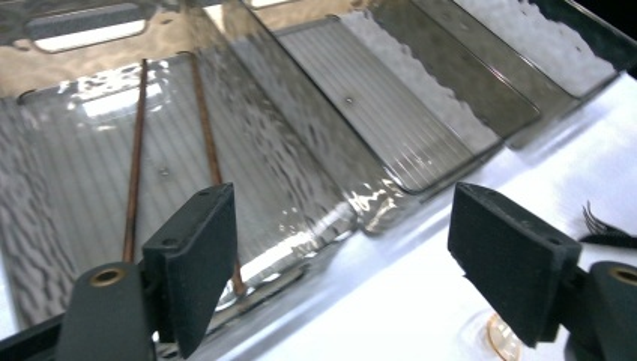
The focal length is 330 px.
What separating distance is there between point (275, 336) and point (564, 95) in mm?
300

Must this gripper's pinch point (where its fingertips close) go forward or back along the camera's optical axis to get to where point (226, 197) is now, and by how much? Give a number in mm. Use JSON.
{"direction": "back", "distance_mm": 22}

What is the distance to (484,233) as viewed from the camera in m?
0.09

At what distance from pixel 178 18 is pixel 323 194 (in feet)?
0.73

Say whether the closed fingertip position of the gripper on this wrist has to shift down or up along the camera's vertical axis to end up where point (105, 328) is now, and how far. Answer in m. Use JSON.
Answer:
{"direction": "down", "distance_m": 0.017}

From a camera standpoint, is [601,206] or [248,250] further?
[601,206]

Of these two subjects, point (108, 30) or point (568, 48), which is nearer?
point (108, 30)

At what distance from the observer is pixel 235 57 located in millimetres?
235

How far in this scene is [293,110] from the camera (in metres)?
0.27

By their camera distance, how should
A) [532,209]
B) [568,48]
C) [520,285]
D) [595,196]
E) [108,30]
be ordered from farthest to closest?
[568,48] → [595,196] → [532,209] → [108,30] → [520,285]

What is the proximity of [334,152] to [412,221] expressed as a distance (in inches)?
3.57

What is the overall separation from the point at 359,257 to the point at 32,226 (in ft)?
0.67

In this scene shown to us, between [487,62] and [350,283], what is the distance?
0.25 m

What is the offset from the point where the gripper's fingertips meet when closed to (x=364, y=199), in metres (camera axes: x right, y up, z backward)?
(0.023, -0.007, -0.121)

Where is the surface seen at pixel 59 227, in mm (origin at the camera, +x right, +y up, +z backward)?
(-173, -32, -216)

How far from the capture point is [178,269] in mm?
64

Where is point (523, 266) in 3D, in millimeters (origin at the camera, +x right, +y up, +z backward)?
(46, -19, -72)

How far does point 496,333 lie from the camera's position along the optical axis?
23.3 cm

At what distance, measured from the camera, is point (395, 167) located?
0.965 ft

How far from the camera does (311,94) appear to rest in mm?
234

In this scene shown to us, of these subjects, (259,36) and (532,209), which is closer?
(259,36)

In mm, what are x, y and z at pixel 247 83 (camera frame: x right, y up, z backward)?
(-50, 70, -235)

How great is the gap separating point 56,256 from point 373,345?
7.99 inches

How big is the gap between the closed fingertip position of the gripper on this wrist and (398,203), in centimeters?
10.1

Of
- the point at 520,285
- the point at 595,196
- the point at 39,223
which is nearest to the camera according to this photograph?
the point at 520,285

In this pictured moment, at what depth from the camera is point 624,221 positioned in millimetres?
308

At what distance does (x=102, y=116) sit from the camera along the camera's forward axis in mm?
272
